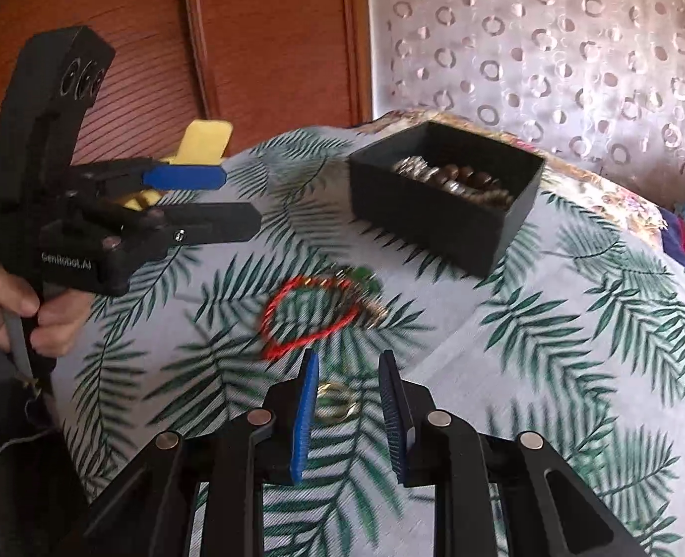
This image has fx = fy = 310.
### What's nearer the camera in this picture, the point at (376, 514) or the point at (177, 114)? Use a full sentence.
Of the point at (376, 514) and the point at (177, 114), the one in front from the camera's view is the point at (376, 514).

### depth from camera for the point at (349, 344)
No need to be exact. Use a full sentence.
The camera sees the point at (349, 344) at a depth of 17 centimeters.

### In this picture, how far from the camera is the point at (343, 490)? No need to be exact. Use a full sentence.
Relative to the camera, the point at (343, 490) sits at a depth of 11 centimeters.

